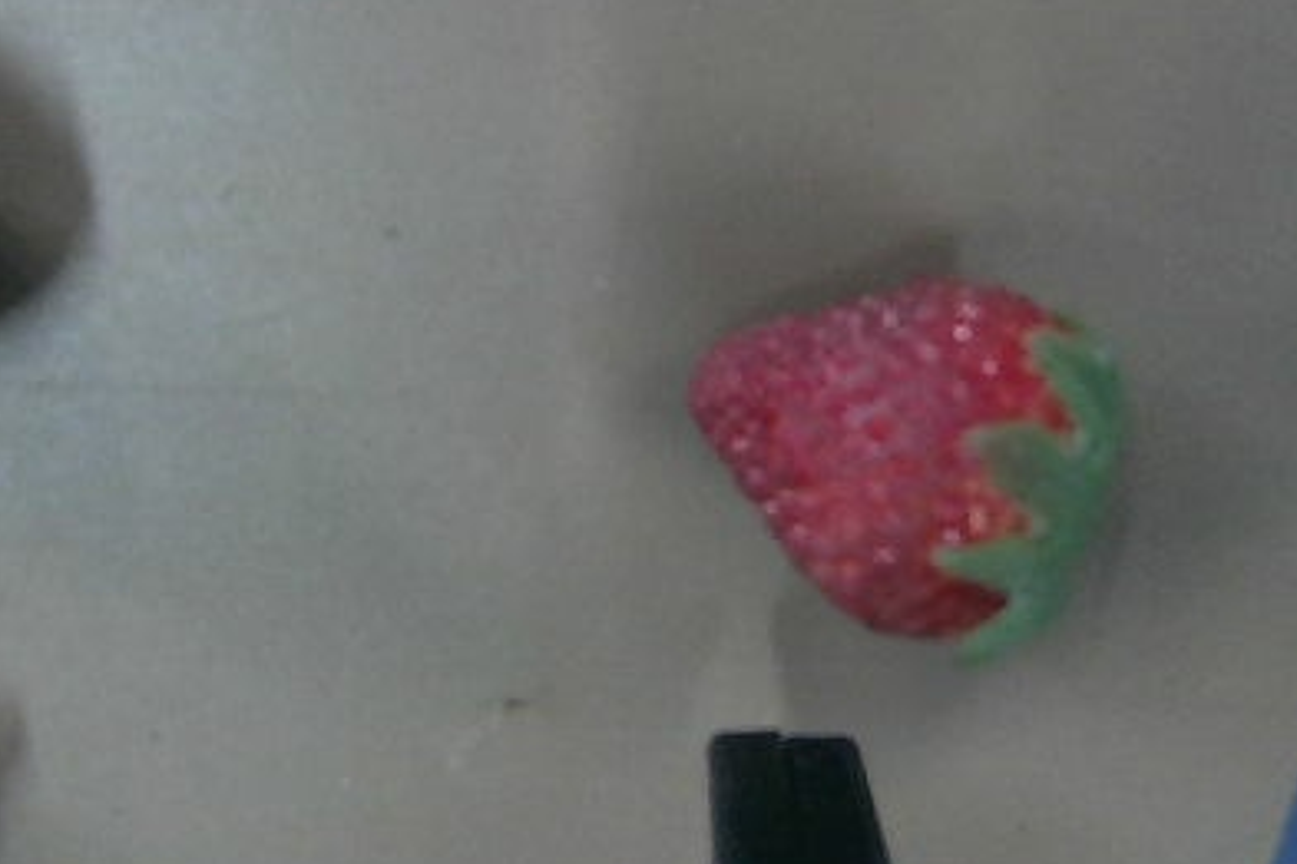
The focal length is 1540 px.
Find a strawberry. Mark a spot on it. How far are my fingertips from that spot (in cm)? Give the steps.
Where the fingertips would meet: at (783, 832), depth ≈ 16.0 cm
Strawberry: at (914, 432), depth ≈ 12.9 cm
Forward = object depth - fingertip depth = 12.9 - 16.0 = -3.1 cm
Right of the fingertips ≈ 0.9 cm
Down from the fingertips ≈ -4.5 cm
Straight-line distance = sqrt(forward^2 + right^2 + down^2) = sqrt((-3.1)^2 + 0.9^2 + (-4.5)^2) = 5.5 cm
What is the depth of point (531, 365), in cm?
14.6
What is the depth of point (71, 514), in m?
0.152
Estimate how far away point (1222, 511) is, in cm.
15.4
